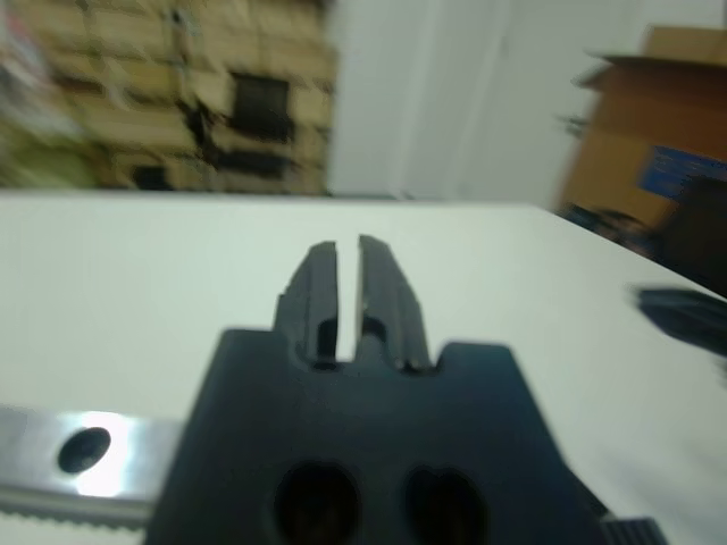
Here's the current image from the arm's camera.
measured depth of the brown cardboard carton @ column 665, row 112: 1359 millimetres
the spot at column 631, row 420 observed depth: 285 millimetres
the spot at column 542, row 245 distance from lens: 659 millimetres
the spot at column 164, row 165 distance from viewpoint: 2272 millimetres
